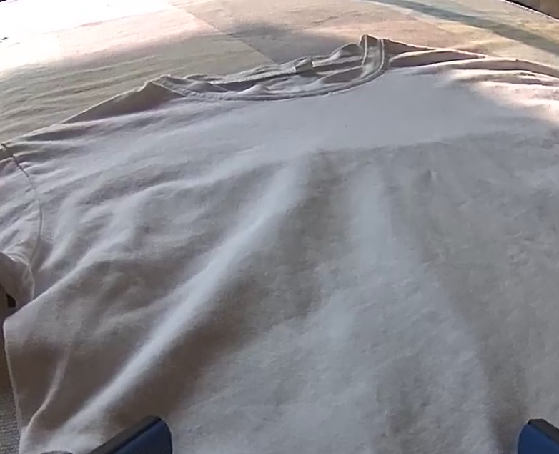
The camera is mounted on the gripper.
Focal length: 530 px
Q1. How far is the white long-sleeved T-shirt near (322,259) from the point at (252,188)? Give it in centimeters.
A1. Somewhere around 6.8 cm.

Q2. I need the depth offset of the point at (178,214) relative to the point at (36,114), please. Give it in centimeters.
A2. Estimated -13.0 cm.

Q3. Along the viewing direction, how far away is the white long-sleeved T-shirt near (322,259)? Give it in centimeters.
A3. 22.0 cm.

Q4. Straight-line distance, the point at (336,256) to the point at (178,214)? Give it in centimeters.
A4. Straight line: 8.0 cm.

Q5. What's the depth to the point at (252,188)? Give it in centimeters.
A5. Its depth is about 27.0 cm.

